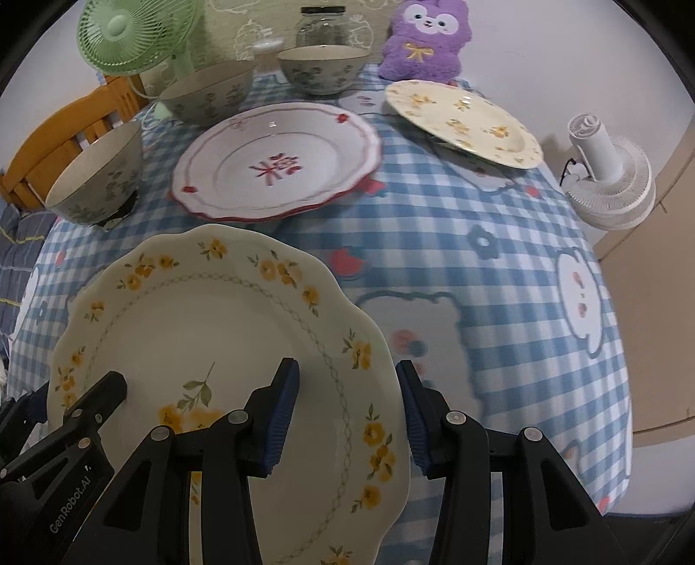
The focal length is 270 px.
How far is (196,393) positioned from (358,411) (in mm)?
86

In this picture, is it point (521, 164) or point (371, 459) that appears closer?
point (371, 459)

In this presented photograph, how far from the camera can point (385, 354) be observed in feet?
0.345

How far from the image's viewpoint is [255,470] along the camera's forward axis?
0.204ft

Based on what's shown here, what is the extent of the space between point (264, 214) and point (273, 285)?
49 millimetres

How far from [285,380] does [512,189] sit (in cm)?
28.0

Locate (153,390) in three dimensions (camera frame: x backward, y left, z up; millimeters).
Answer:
(-119, 111, -53)

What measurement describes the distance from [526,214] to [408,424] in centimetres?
23.6

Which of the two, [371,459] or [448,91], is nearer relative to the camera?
[371,459]

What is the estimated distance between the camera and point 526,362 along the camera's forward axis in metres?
0.151

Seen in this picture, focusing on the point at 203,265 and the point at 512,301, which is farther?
the point at 512,301

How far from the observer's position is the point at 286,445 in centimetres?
11.3

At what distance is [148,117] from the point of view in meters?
0.296

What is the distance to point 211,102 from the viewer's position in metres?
0.205

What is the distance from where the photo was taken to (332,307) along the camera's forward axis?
119mm

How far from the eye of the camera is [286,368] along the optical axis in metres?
0.107

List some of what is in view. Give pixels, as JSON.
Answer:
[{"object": "purple plush toy", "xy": [428, 39]}, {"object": "white fan", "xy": [608, 173]}]

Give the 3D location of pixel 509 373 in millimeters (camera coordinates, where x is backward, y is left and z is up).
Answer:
(-147, -108, -49)
